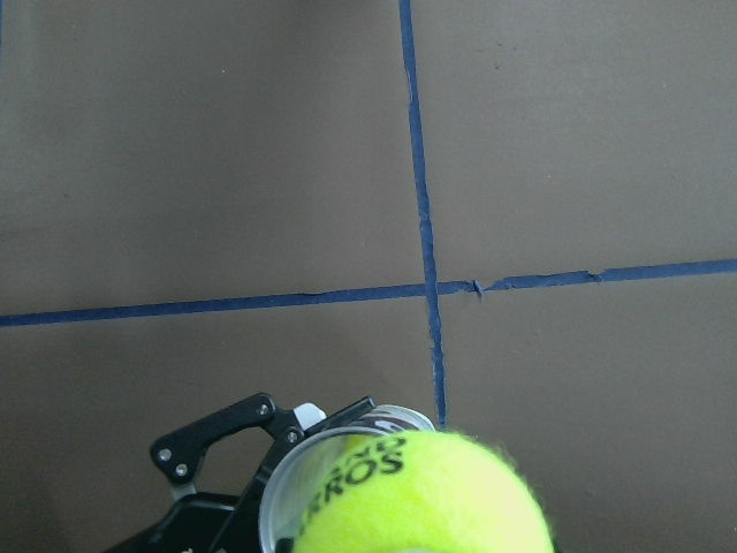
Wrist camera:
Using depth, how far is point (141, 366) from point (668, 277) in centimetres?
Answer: 44.0 cm
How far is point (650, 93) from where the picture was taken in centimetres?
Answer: 44.1 cm
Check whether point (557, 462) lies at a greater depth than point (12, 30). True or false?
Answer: false
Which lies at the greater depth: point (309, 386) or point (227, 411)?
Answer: point (309, 386)
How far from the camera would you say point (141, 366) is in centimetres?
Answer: 45.5 cm
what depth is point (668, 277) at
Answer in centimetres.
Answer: 42.1 cm
